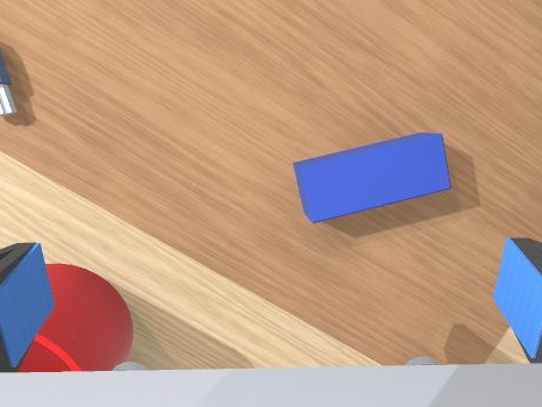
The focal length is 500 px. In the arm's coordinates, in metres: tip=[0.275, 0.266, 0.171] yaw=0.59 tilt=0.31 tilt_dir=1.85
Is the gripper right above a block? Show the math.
Block: at (372, 176)
Where the gripper would land: (246, 181)
Error right in the picture ≈ 0.067 m
Error up in the picture ≈ 0.006 m
Picture right, in the arm's axes = (cos(yaw), sin(yaw)) = (cos(0.59), sin(0.59)) = (0.831, 0.556)
Picture up, in the arm's axes = (-sin(yaw), cos(yaw)) = (-0.556, 0.831)
Move = error right · picture right + error up · picture up = 0.067 · (0.831, 0.556) + 0.006 · (-0.556, 0.831) = (0.052, 0.042) m
Goal = tip + move = (0.275, 0.266) + (0.052, 0.042) = (0.327, 0.308) m
Length of the move = √(0.052² + 0.042²) = 0.067 m
Lined up (within 0.02 m)? 0.067 ≥ 0.02, so no
